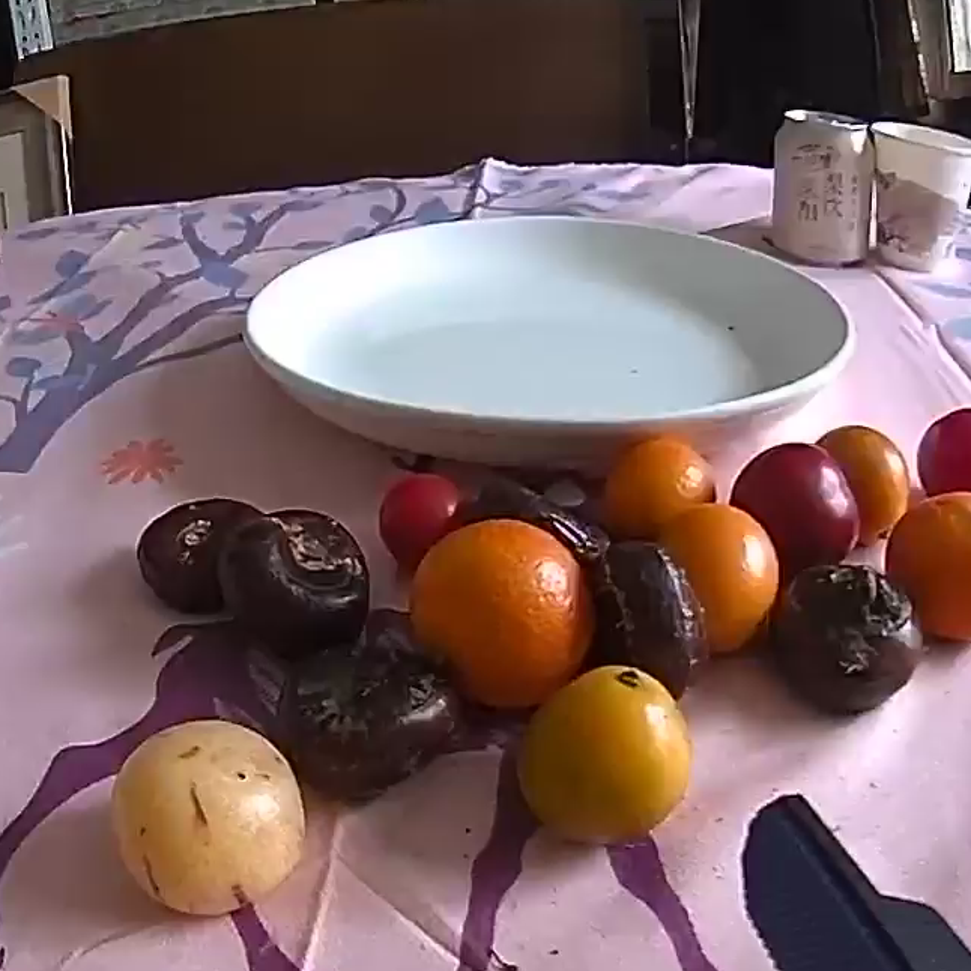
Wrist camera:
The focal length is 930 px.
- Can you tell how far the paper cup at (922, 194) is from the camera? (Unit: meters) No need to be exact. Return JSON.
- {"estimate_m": 0.45}
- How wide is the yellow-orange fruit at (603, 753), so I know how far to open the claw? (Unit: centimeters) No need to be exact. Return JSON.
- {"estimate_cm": 4}
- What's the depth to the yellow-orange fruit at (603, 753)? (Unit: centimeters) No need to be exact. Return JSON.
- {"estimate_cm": 18}
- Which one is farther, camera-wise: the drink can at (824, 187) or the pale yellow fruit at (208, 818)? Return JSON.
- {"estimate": "drink can"}
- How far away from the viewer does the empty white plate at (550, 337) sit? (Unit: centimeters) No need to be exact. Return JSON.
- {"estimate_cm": 41}
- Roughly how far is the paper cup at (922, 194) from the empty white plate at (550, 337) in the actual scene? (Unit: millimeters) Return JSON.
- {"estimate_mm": 279}
